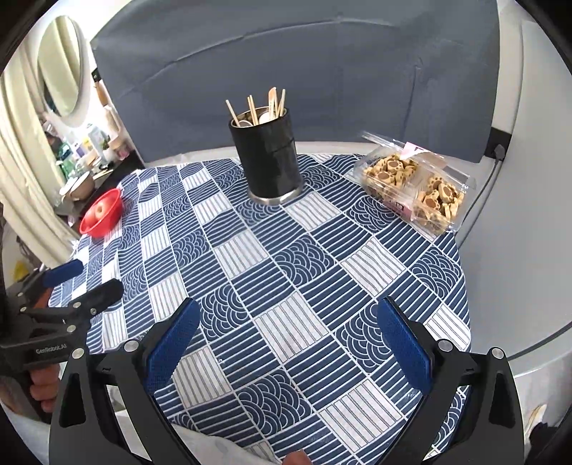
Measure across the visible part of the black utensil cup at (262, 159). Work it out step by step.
Real span ≈ 9.9 cm
Endpoints: (241, 164), (296, 153)
Span in the image = √((296 − 241)² + (164 − 153)²) = 56 px
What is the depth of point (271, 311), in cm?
28.7
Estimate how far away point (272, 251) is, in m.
0.351
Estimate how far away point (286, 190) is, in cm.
40.8
